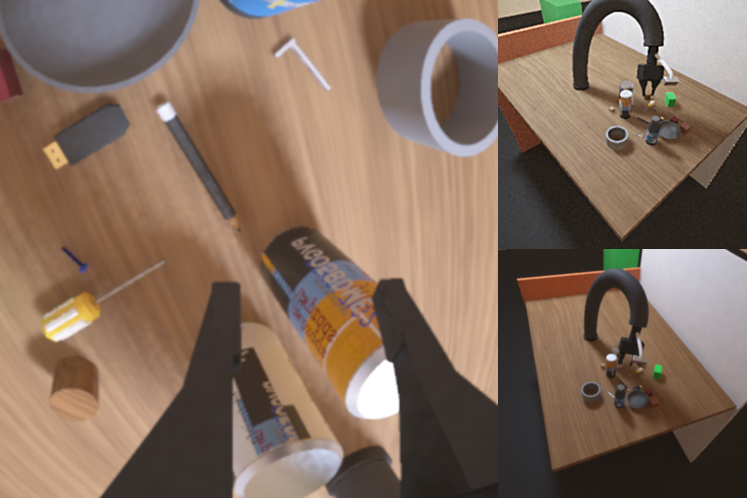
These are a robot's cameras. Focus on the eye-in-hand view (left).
| the pencil or the can at column 332, row 316 nearest fingertips | the can |
| the screwdriver horizontal side vs hand | left |
| fingertips to the screwdriver along approach axis | 0.068 m |
